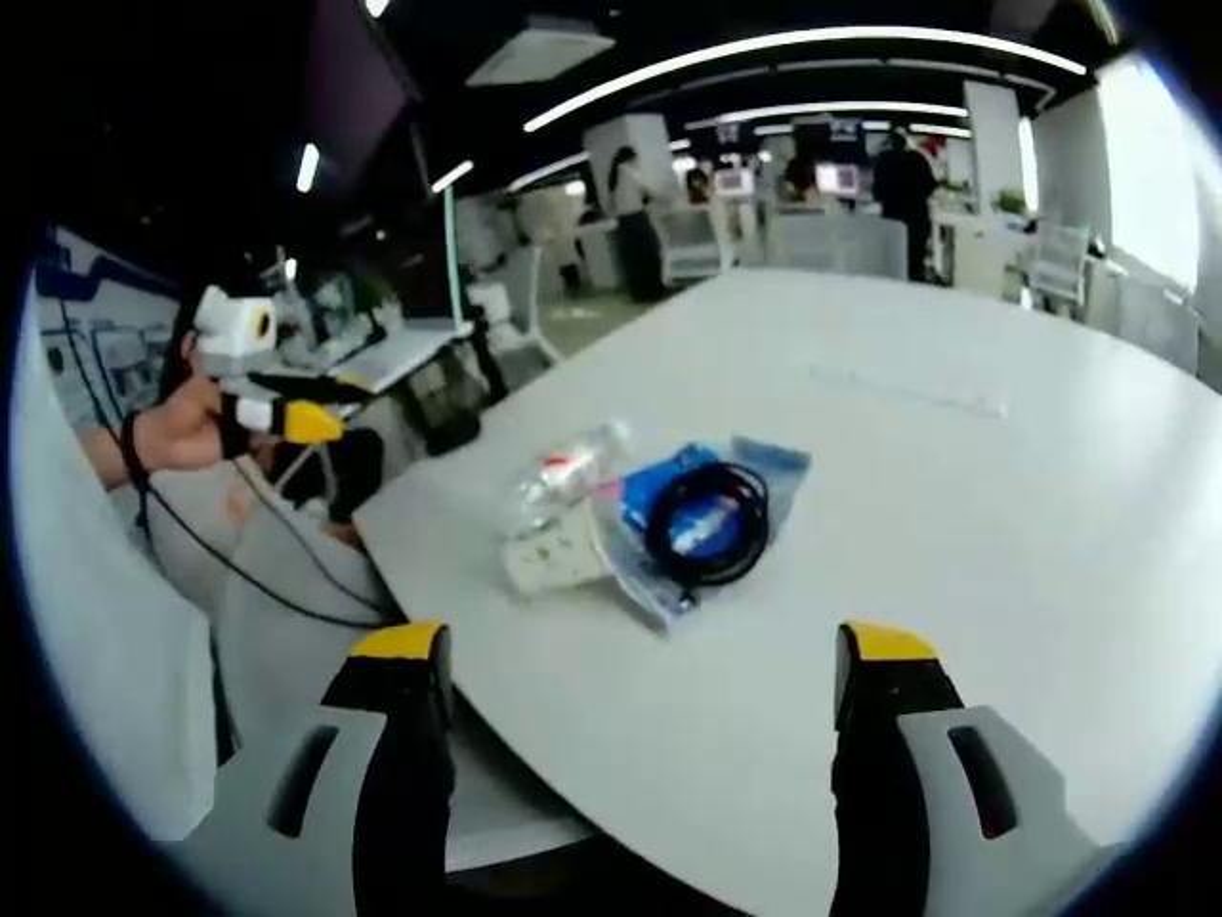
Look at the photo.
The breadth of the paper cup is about 5 cm.
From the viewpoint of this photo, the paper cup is 30 cm away.
